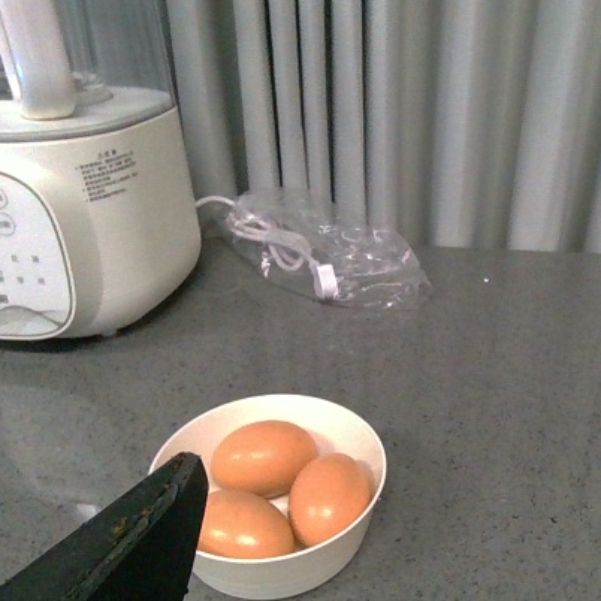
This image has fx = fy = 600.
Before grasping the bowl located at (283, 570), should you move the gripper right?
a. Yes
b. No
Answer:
b
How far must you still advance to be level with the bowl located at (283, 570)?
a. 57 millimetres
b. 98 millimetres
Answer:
b
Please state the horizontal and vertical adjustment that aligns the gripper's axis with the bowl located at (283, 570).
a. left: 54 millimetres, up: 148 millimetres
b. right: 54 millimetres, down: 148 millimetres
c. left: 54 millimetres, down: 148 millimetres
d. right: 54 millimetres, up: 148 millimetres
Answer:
c
